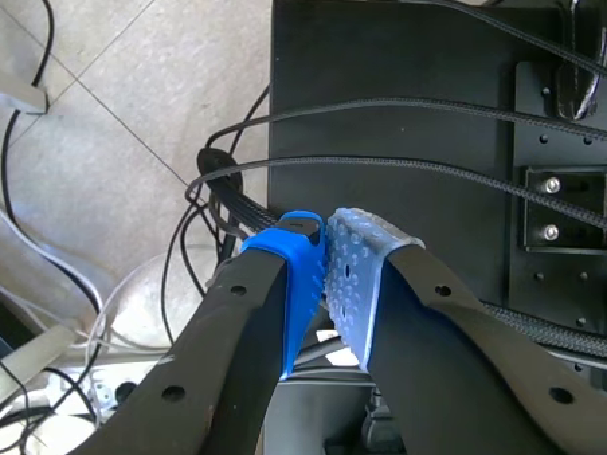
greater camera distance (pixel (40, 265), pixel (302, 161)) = pixel (40, 265)
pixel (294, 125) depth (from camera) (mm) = 350
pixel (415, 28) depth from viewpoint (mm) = 355
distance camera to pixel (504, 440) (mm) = 68
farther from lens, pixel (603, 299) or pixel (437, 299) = pixel (603, 299)
